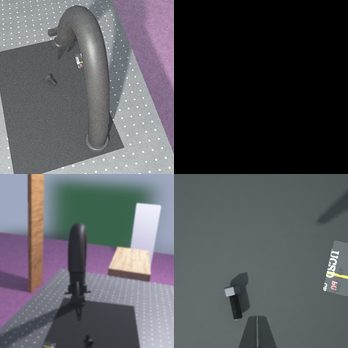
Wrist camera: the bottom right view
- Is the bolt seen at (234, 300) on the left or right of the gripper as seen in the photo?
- left
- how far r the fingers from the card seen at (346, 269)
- approximately 18.3 centimetres
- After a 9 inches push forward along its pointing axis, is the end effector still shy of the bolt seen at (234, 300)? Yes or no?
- no
